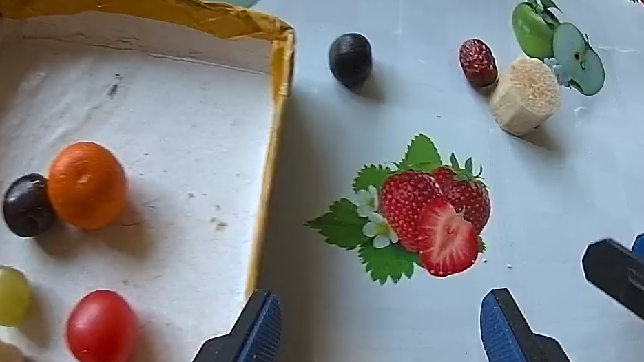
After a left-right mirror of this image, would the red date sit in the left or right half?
left
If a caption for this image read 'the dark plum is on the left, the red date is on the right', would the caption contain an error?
no
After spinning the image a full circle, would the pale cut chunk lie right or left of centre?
right
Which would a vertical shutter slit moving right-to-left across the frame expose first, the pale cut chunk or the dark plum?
the pale cut chunk
